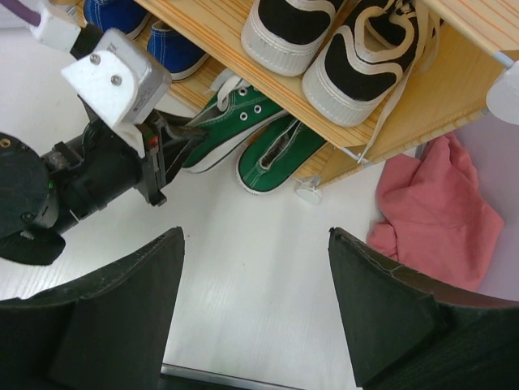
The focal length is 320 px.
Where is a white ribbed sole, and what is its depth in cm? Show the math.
Position in the image: (287, 58)
Endpoints: (244, 25), (312, 58)
Size in pixels = √((312 − 244)² + (58 − 25)²) = 76 px
True size ≈ 7.0 cm
Distance from the camera = focal length × true size / size in pixels = 320 × 7.0 / 76 = 29.5 cm
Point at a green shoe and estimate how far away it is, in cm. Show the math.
Position in the image: (287, 144)
Endpoints: (258, 136), (293, 173)
Size in pixels = √((293 − 258)² + (173 − 136)²) = 51 px
True size ≈ 6.5 cm
Distance from the camera = focal length × true size / size in pixels = 320 × 6.5 / 51 = 40.8 cm
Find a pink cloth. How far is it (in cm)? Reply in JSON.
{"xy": [440, 229], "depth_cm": 45.0}
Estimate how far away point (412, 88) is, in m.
0.30
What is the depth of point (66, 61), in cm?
41.2
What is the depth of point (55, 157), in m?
0.22
